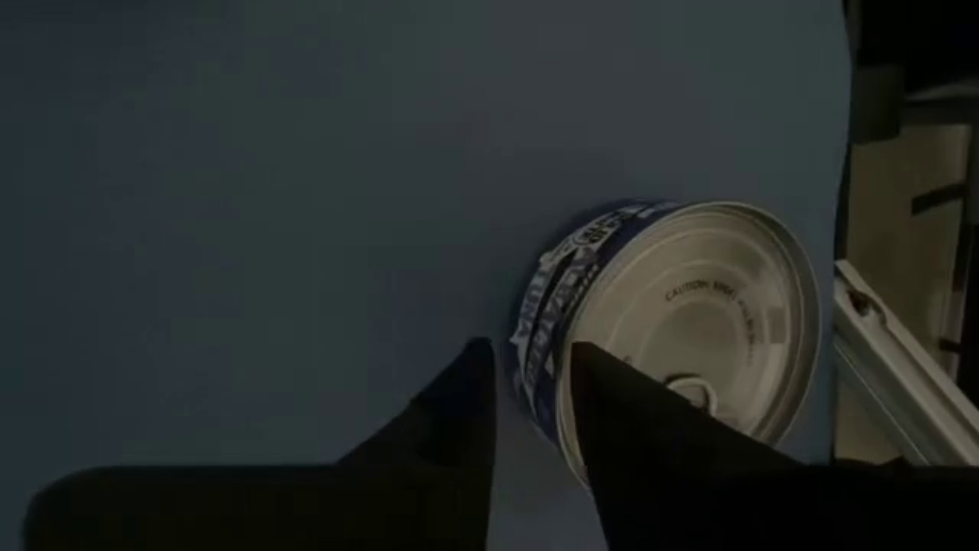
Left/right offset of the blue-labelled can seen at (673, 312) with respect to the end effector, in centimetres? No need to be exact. 4 centimetres right
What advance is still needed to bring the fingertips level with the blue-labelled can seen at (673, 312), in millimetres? 17 millimetres
